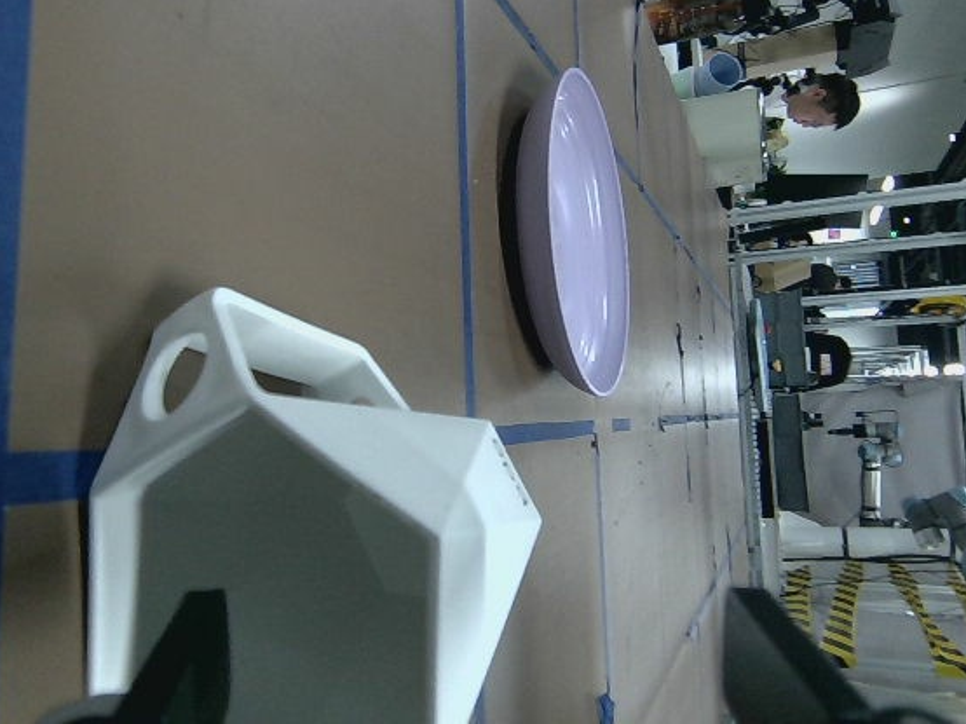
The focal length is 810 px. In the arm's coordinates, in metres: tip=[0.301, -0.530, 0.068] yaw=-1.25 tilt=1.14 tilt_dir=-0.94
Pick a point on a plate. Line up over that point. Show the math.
Plate: pixel (572, 236)
Where the gripper would land: (478, 598)
Error right in the image ≈ 0.357 m
Error up in the image ≈ 0.170 m
Image right, in the arm's axes = (cos(yaw), sin(yaw)) = (cos(-1.25), sin(-1.25)) = (0.315, -0.949)
Image up, in the arm's axes = (-sin(yaw), cos(yaw)) = (0.949, 0.315)
Move = error right · image right + error up · image up = 0.357 · (0.315, -0.949) + 0.170 · (0.949, 0.315) = (0.274, -0.285) m
Target = tip + move = (0.301, -0.530) + (0.274, -0.285) = (0.575, -0.815) m
Length of the move = √(0.274² + (-0.285)²) = 0.395 m
Lined up to begin with (within 0.02 m)? 0.395 ≥ 0.02, so no
